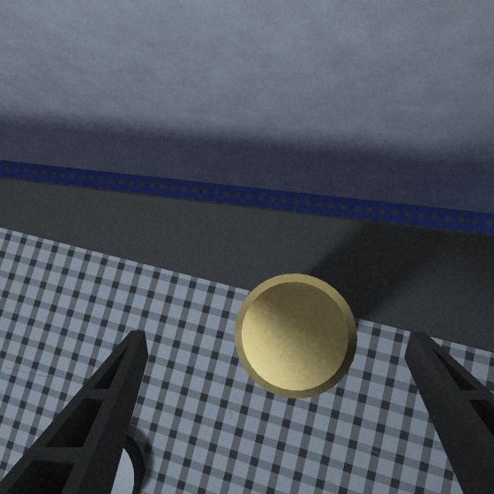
Q: Is the separation between the can @ <295, 336> and the tool tip below 3 inches?
A: yes
Q: Is point <213, 220> further left than the gripper is?
A: yes
Q: Left of the end effector or right of it, where's point <430, 293>?
A: Hmm, right.
